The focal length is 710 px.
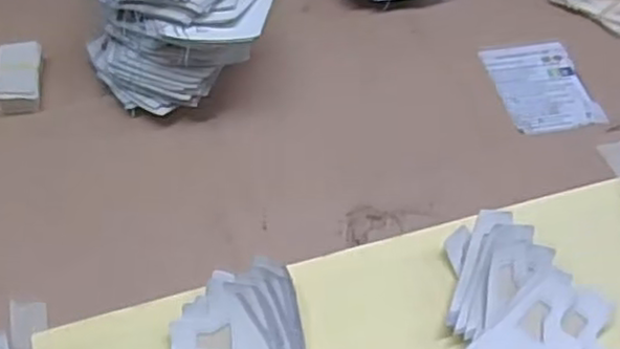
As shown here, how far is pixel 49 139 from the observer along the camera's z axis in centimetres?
53.0

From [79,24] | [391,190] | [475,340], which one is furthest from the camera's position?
[79,24]

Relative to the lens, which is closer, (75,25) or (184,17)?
(184,17)

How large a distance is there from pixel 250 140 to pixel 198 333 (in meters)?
0.161

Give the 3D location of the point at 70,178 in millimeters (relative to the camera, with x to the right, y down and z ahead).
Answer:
(-179, 4, 517)

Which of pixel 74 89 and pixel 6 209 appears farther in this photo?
pixel 74 89

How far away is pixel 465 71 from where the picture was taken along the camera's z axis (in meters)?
0.603

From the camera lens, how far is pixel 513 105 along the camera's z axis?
58.5 cm

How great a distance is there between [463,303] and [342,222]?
95 millimetres

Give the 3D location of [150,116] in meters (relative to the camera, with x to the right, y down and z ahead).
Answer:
(-0.124, -0.045, 0.542)

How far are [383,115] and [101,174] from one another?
0.222 m

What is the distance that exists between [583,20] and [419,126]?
18.9cm

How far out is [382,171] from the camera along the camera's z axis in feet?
1.766

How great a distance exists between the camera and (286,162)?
537 millimetres

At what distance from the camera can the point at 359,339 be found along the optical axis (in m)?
0.468

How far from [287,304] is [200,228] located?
0.292ft

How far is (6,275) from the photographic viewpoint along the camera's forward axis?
18.56 inches

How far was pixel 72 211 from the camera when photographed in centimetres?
50.4

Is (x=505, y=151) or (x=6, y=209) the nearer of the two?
(x=6, y=209)

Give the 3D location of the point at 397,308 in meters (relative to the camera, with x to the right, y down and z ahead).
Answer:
(0.054, 0.086, 0.482)

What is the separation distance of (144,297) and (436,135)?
0.251 m

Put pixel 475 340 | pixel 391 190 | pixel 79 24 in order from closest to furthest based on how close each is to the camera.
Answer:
pixel 475 340
pixel 391 190
pixel 79 24

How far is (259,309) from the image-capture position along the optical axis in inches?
17.64
